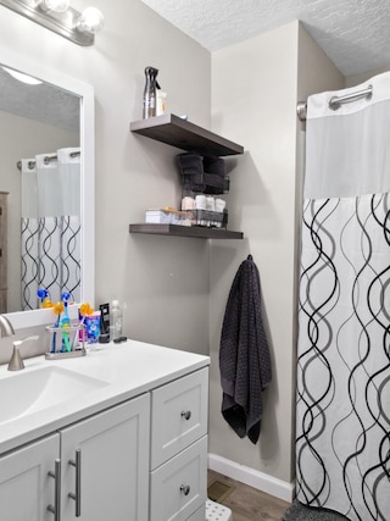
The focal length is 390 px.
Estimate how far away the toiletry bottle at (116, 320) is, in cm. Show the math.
Edges: (116, 299), (116, 339)
Actual span ≈ 16.5 cm
Apparent span = 339 - 299 = 40 px
Distance from the camera = focal length * actual span / apparent span = 390 * 16.5 / 40 = 160.9 cm
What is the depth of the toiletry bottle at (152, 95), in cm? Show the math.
Edges: (152, 66), (149, 118)
Actual span ≈ 22.8 cm
Apparent span = sqrt((152 - 149)^2 + (118 - 66)^2) = 52 px
Distance from the camera = focal length * actual span / apparent span = 390 * 22.8 / 52 = 171.0 cm
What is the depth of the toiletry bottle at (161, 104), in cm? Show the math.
Edges: (161, 89), (160, 116)
Actual span ≈ 11.7 cm
Apparent span = sqrt((161 - 160)^2 + (116 - 89)^2) = 27 px
Distance from the camera = focal length * actual span / apparent span = 390 * 11.7 / 27 = 169.0 cm
